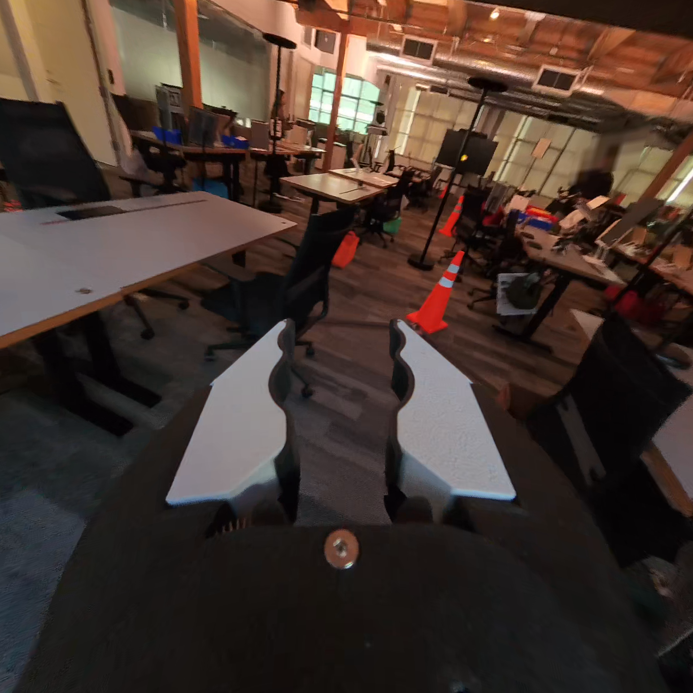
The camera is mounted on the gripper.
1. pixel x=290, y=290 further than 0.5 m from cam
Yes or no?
yes
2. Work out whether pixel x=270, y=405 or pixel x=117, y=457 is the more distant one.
pixel x=117, y=457
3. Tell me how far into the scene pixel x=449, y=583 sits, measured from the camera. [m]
0.05
